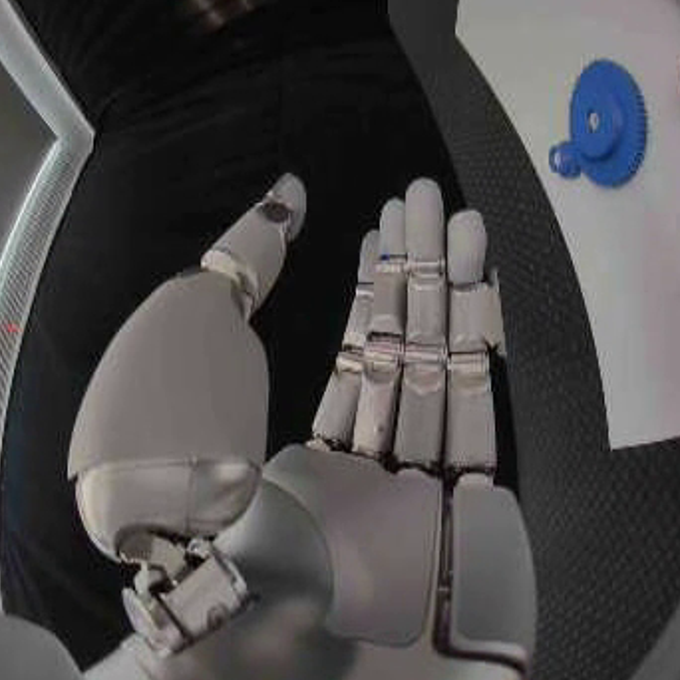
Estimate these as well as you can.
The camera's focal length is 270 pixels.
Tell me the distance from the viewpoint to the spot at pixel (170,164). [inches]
36.4 in
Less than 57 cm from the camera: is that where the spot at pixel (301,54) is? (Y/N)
N
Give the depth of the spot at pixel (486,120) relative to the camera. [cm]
23.6 cm
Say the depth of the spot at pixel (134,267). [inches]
33.1 in
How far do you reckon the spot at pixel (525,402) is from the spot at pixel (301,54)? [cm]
132.9 cm
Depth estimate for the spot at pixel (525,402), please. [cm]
25.2 cm
